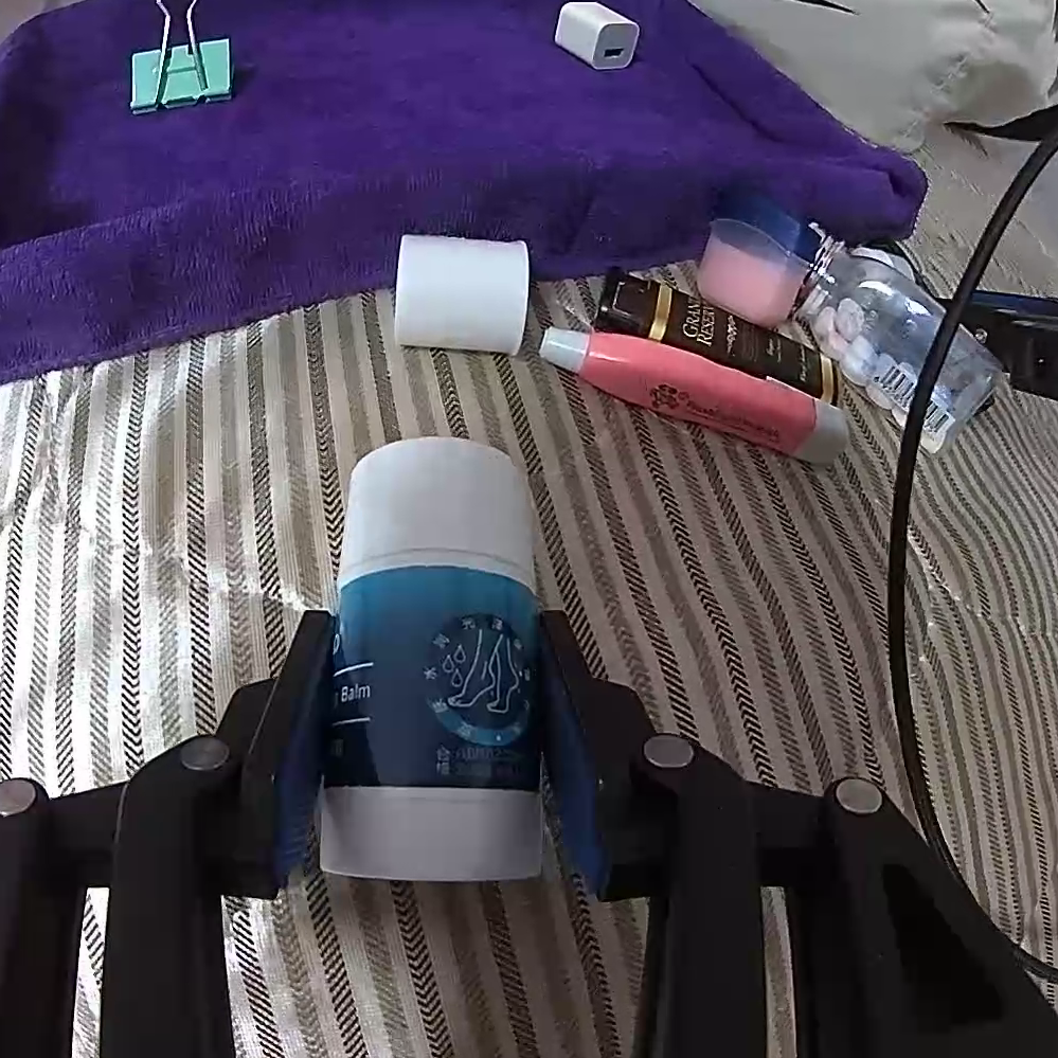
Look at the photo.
Q1. Claim one: the white cylinder at pixel (463,294) sits left of the pink tube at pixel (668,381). Claim two: the white cylinder at pixel (463,294) sits right of the pink tube. Which claim is true, the first claim or the second claim?
A1. the first claim

Q2. After releasing the pink tube, which way in the camera image should the wrist move to get to the white cylinder at pixel (463,294), right or left?
A2. left

